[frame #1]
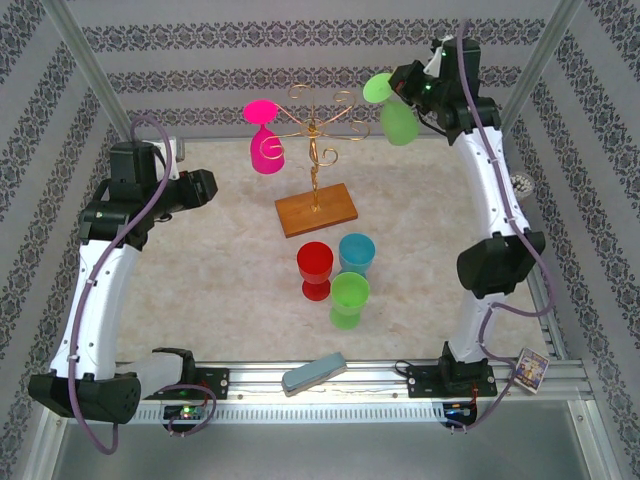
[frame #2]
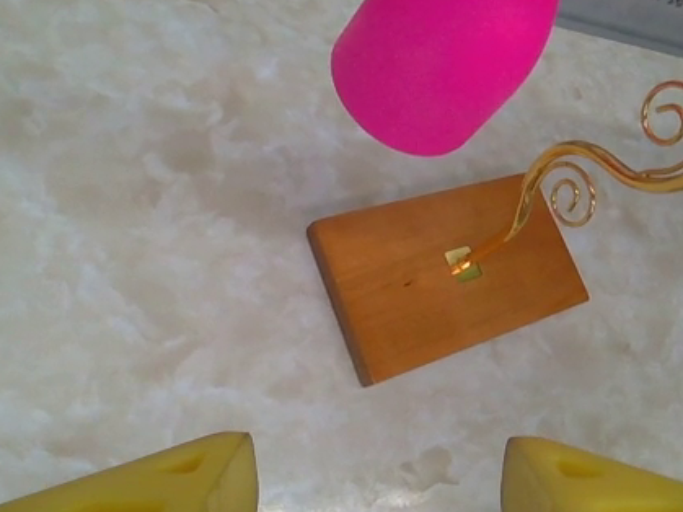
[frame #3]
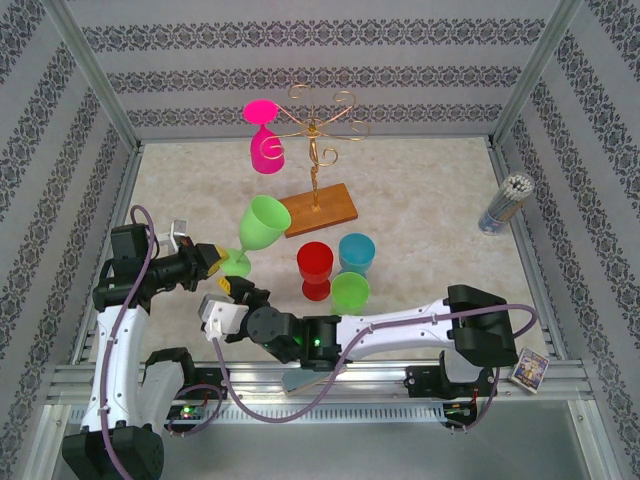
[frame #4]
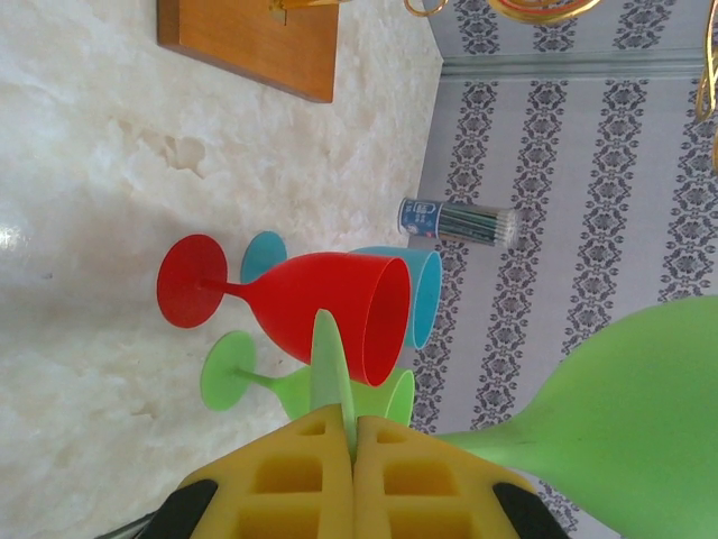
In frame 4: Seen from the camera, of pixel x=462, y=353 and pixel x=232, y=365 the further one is pixel x=462, y=353.
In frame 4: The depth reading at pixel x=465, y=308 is 87.3 centimetres.
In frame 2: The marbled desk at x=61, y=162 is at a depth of 42.4 centimetres.
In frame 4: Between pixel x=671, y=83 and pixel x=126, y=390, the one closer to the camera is pixel x=126, y=390.
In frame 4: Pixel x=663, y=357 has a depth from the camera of 10.4 centimetres.
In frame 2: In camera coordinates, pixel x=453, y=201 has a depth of 50.1 centimetres.
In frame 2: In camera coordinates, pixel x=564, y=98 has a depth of 62.2 centimetres.
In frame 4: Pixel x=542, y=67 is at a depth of 85.9 centimetres.
